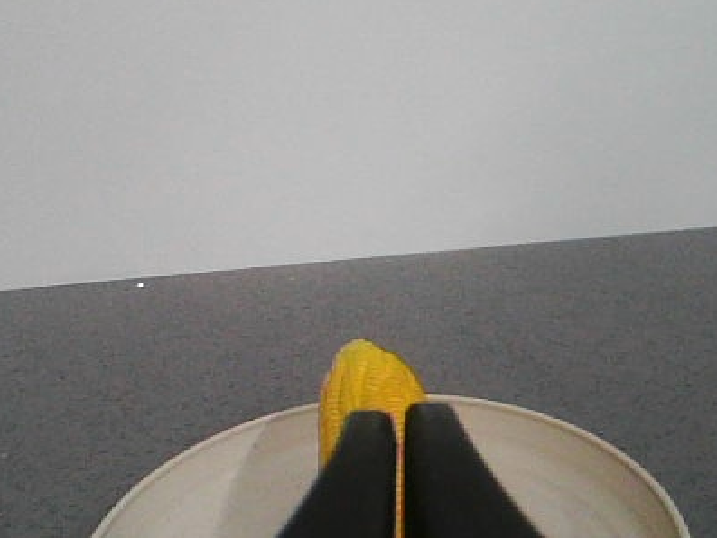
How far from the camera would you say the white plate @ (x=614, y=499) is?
Its depth is about 32.3 cm.
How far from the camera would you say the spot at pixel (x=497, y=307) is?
Its depth is about 55.1 cm.
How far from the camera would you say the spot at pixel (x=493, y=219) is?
Its depth is about 68.0 cm.
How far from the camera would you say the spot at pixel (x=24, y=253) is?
Its depth is about 65.9 cm.
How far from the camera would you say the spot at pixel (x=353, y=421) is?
Its depth is about 11.4 cm.
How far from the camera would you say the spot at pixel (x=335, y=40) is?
Its depth is about 62.6 cm.
